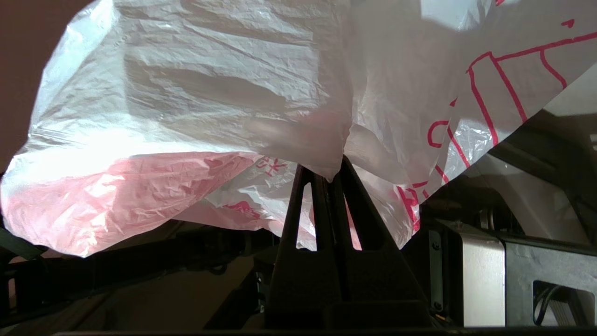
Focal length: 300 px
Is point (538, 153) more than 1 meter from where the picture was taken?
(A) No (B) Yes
A
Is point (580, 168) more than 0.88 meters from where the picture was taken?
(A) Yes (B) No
B
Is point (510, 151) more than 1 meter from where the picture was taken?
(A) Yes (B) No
B
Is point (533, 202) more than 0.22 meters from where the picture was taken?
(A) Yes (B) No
A
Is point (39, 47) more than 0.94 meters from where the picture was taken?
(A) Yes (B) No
B
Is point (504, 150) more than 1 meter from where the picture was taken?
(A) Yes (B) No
B
